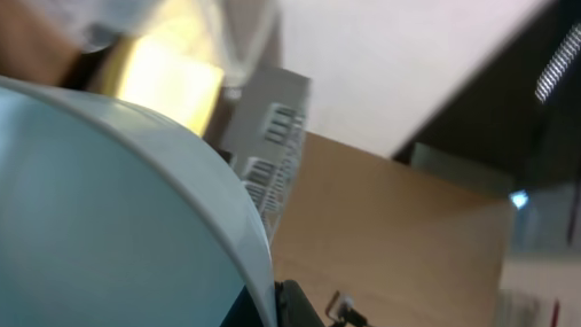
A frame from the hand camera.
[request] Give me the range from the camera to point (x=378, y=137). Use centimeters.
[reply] 109.4 cm
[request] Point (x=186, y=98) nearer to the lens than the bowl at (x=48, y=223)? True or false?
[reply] false
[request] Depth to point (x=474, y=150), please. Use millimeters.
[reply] 1139 mm
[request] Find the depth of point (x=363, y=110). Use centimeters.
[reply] 96.2 cm
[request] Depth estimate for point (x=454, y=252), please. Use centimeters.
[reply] 116.0 cm
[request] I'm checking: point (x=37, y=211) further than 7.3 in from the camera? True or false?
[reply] false
